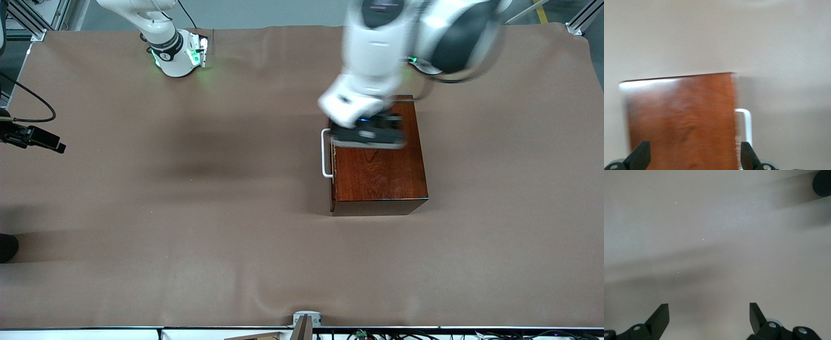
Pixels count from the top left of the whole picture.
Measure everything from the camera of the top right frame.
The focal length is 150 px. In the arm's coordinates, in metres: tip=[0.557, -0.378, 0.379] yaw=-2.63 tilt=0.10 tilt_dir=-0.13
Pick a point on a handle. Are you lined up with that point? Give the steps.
Handle: pixel (748, 127)
Going straight down, the gripper lands at: (706, 117)
Error right in the image ≈ 0.133 m
Error up in the image ≈ -0.076 m
Image right, in the arm's axes = (cos(yaw), sin(yaw)) = (cos(-2.63), sin(-2.63)) = (-0.872, -0.490)
Image up, in the arm's axes = (-sin(yaw), cos(yaw)) = (0.490, -0.872)
Move = error right · image right + error up · image up = 0.133 · (-0.872, -0.490) + (-0.076) · (0.490, -0.872) = (-0.153, 0.001) m
Target = tip + move = (0.557, -0.378) + (-0.153, 0.001) = (0.404, -0.377) m
Length of the move = √((-0.153)² + 0.001²) = 0.153 m
Lined up (within 0.02 m)? 0.153 ≥ 0.02, so no
